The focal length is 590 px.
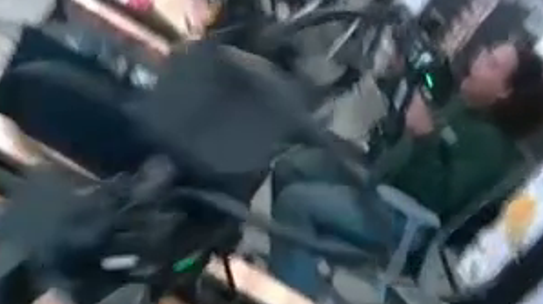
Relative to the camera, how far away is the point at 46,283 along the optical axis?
295 mm

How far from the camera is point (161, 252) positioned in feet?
0.960

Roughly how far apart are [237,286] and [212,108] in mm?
633

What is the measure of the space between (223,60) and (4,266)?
5.90 inches

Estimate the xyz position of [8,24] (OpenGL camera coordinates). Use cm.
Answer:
(-157.0, 75.9, -346.9)

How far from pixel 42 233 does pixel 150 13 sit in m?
1.740

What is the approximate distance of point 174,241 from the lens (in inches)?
11.77

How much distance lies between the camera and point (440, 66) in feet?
6.665

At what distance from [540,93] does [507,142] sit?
182 mm

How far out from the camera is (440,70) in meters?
2.028

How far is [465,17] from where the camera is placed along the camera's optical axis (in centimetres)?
507.8

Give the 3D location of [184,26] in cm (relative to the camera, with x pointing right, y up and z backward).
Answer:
(-29.7, 42.1, -202.8)

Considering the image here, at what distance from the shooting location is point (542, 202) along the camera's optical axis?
3.735 meters

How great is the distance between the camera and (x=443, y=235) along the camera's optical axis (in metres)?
2.062

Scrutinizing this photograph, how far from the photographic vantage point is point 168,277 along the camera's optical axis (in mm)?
303

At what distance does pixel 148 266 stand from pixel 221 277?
0.586 m

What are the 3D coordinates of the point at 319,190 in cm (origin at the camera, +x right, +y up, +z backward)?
(15.7, -13.1, -199.7)

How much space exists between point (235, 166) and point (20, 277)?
0.126 metres
